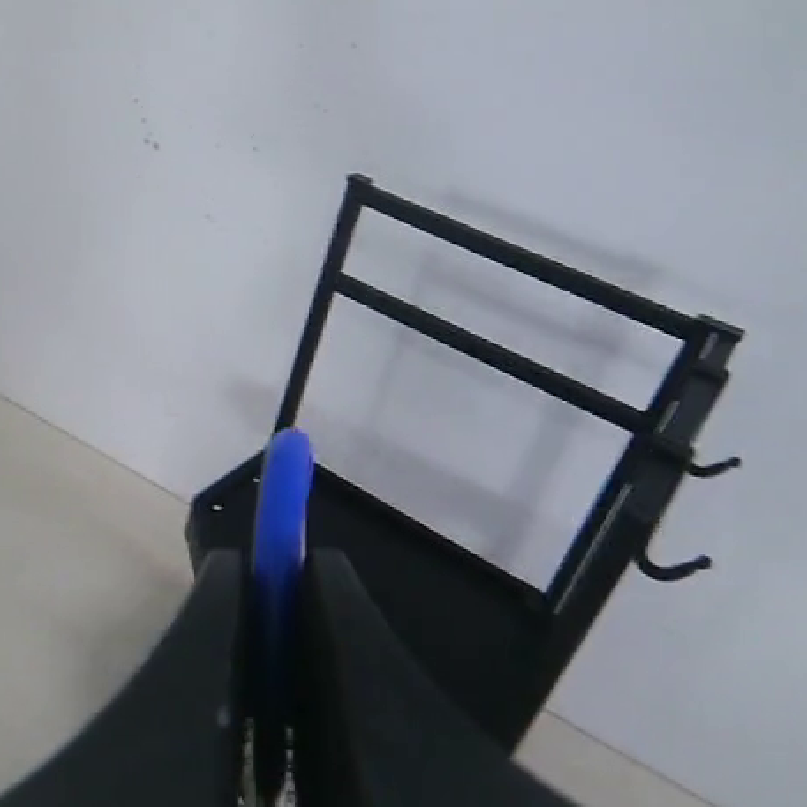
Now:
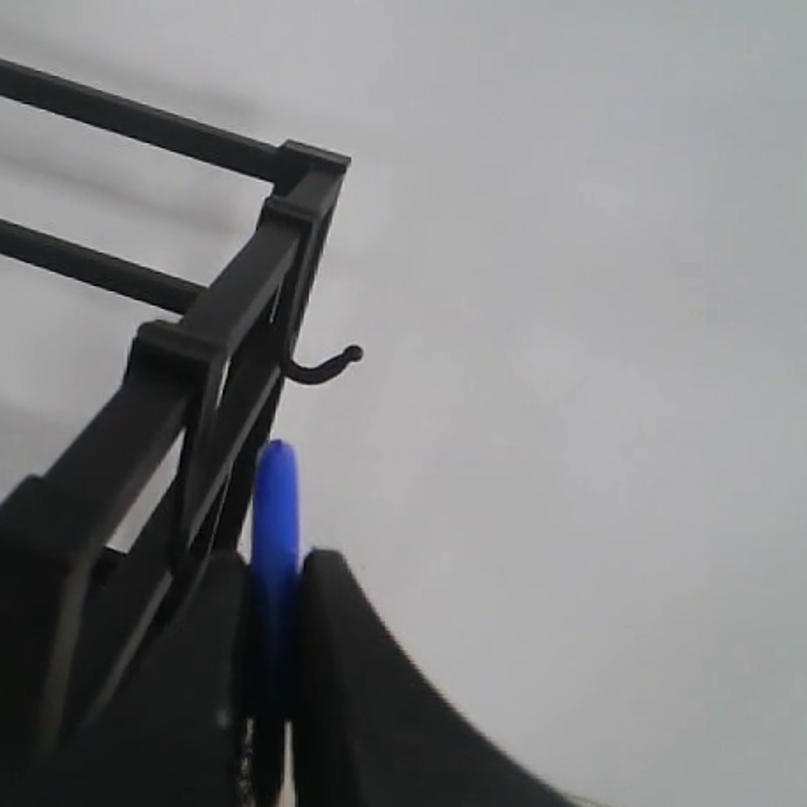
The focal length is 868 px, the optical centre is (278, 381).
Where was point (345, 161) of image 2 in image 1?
[740, 333]
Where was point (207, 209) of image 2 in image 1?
[602, 335]
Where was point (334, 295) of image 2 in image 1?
hidden
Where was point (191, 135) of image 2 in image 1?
[631, 304]
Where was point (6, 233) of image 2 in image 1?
[483, 346]
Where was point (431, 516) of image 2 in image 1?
[752, 604]
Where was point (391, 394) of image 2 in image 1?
[732, 497]
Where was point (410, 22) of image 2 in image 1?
[795, 225]
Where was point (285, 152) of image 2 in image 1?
[698, 323]
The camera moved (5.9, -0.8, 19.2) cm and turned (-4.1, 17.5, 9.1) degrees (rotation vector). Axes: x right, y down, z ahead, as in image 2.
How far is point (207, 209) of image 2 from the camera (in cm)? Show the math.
Match in image 1: (602, 335)
Lens distortion: small
Corrected for the turn = (602, 335) rotated by (4.1, -17.5, -9.1) degrees = (310, 249)
Disparity in x = 310 − 207 = 103 px
Pixels from centre = 310 − 278 = 32 px
Depth = (focal length × move right − pixels from centre × move ahead) / disparity = (868 × 5.9 − 32 × 19.2) / 103 = (5121.2 − 614.4) / 103 = 4506.8 / 103 = 43.8 cm
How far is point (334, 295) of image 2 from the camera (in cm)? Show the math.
Match in image 1: hidden, so can't triangulate
Estimated depth ≈ 45.0 cm
